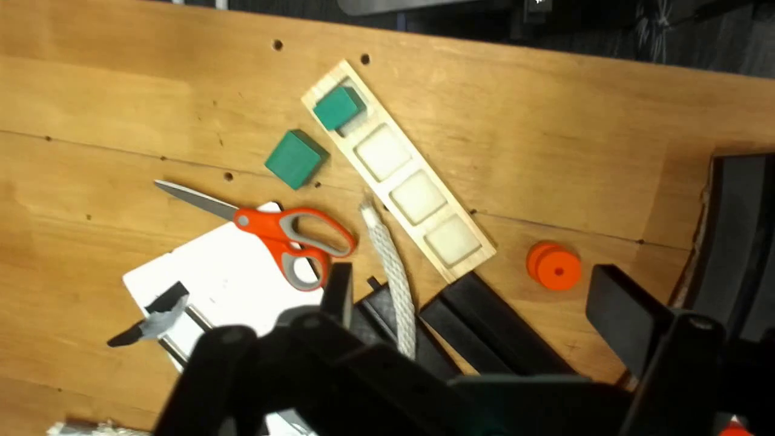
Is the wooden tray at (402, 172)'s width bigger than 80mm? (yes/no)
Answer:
No
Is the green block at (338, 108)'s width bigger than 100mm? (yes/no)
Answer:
No
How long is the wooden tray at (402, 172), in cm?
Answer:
Roughly 21.7cm
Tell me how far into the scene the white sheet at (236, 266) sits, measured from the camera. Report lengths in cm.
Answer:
Roughly 45.6cm
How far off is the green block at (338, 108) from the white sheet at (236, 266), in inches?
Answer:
Roughly 7.9in
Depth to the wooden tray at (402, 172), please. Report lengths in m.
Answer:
Roughly 0.397m
